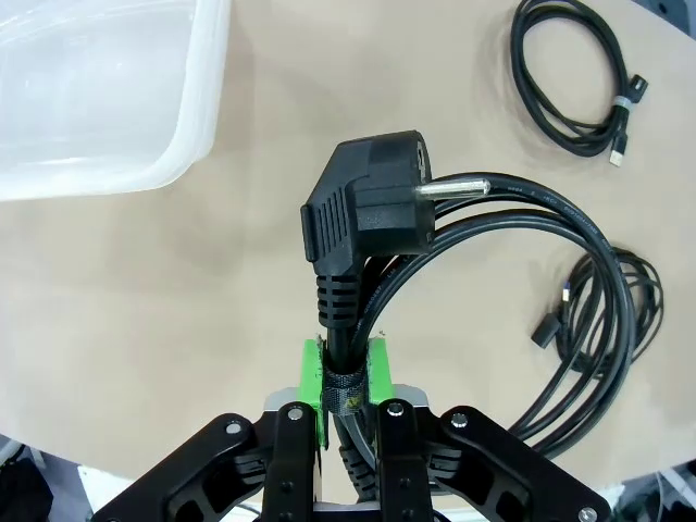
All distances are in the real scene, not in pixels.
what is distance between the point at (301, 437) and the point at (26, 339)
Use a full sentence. The distance of the point at (301, 437) from the point at (26, 339) is about 40.9cm.
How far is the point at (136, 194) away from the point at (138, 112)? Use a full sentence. Between the point at (136, 194) and the point at (138, 112), the distance is 7.0cm.
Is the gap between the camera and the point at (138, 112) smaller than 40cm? Yes
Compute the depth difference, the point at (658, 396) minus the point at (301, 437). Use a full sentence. Relative to the camera, the point at (658, 396) is deeper than the point at (301, 437) by 28.1cm.
